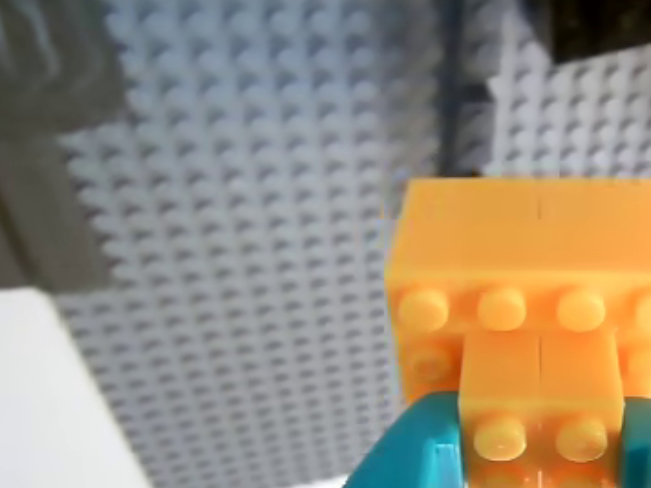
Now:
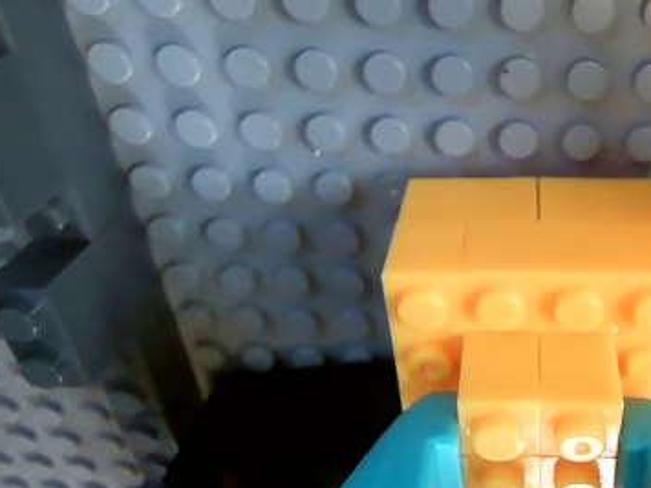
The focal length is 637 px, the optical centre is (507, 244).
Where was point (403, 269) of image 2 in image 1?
moved
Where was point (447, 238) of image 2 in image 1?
moved
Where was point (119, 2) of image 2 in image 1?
out of view
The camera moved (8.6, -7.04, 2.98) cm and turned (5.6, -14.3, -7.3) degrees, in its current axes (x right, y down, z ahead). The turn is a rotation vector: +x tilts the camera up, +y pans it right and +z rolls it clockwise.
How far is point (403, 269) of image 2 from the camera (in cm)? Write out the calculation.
Match in image 1: it moved, so can't triangulate
Depth ≈ 6.4 cm
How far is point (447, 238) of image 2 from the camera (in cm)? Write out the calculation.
Match in image 1: it moved, so can't triangulate
Depth ≈ 6.8 cm
